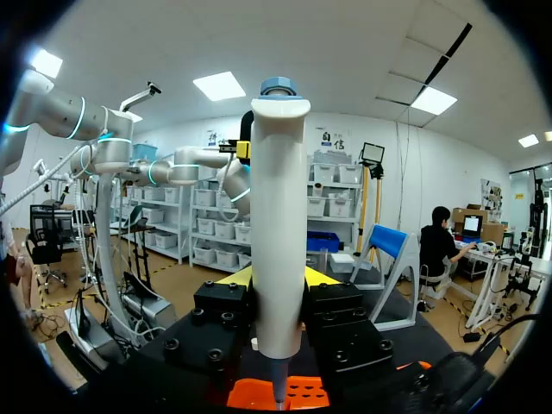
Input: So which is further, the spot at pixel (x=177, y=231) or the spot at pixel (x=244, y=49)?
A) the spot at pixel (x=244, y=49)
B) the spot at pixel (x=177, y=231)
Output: B) the spot at pixel (x=177, y=231)
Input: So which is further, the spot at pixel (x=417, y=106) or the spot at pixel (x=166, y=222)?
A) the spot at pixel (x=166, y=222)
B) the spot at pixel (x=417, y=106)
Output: A) the spot at pixel (x=166, y=222)
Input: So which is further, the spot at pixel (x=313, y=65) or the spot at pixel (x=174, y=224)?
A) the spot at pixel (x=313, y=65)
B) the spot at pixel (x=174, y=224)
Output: B) the spot at pixel (x=174, y=224)
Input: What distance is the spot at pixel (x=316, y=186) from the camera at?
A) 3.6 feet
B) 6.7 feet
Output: B) 6.7 feet
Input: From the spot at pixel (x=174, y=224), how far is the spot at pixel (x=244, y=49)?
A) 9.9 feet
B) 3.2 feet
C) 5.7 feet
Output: A) 9.9 feet
